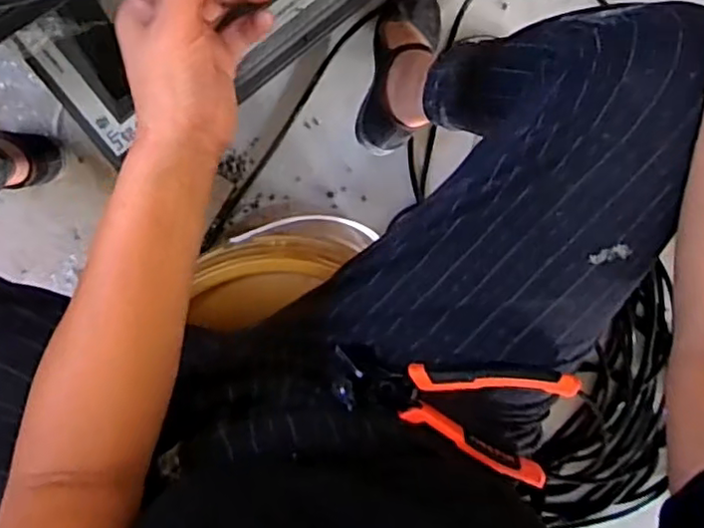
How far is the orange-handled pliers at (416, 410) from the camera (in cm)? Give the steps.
Edges: (335, 358), (582, 388)
Actual span across the line of sight ≈ 18.3 cm
Span in pixels = √((582 - 335)² + (388 - 358)²) = 249 px
Focal length ≈ 640 px
Distance from the camera = focal length · actual span / span in pixels = 640 · 18.3 / 249 = 47.0 cm
